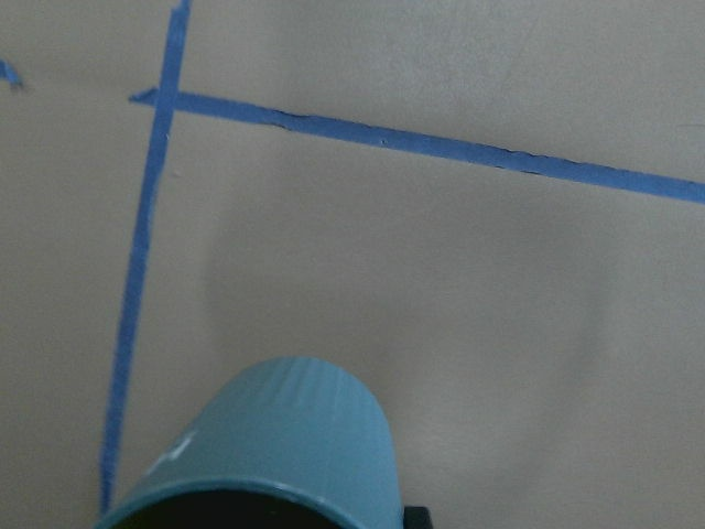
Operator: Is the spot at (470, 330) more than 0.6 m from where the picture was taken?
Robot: no
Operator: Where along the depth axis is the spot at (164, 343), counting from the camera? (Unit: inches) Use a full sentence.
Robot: The depth of the spot at (164, 343) is 10.4 in.
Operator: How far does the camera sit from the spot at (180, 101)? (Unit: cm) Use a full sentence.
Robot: In camera coordinates, the spot at (180, 101) has a depth of 25.9 cm.
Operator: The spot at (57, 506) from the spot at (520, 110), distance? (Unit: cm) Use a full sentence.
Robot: As the crow flies, the spot at (57, 506) to the spot at (520, 110) is 31.8 cm.
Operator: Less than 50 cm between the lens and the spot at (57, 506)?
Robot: yes
